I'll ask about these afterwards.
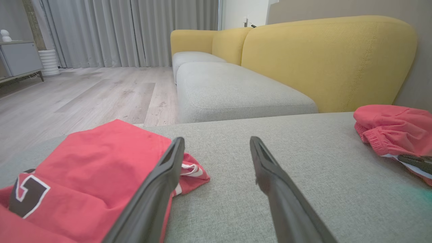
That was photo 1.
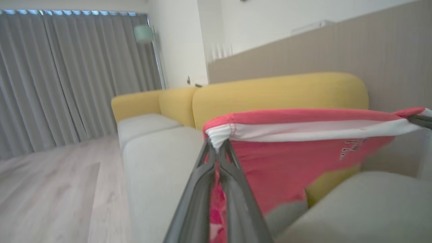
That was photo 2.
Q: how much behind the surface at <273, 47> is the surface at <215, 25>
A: 657mm
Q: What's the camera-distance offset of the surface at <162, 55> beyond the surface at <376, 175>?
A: 2248mm
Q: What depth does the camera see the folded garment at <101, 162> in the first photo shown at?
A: 181mm
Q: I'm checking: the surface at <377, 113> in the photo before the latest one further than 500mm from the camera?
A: nope
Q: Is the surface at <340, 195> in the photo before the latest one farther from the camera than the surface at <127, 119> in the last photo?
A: nope
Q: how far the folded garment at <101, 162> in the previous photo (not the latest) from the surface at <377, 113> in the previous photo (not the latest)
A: 448mm
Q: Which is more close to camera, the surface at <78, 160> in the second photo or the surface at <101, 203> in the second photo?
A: the surface at <101, 203> in the second photo
